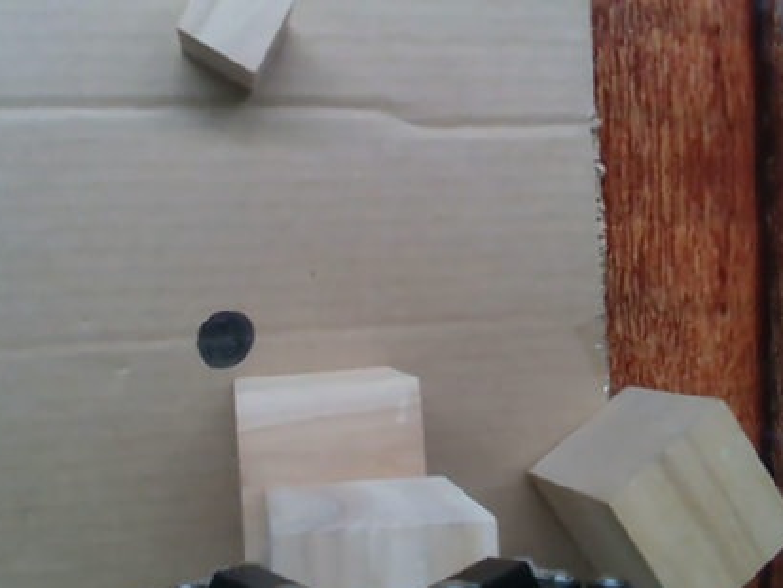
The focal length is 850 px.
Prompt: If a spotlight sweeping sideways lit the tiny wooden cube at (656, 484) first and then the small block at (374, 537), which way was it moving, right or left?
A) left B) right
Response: A

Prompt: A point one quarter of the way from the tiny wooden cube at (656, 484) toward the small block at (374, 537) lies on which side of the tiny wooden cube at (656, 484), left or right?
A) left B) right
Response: A

